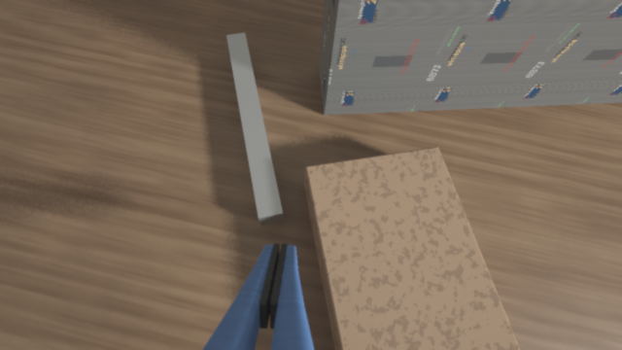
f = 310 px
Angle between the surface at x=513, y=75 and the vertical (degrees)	0 deg
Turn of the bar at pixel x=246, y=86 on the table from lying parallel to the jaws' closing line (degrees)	75 deg
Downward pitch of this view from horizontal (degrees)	65 deg
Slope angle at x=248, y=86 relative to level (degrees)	0 deg
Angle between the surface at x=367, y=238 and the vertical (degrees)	90 deg
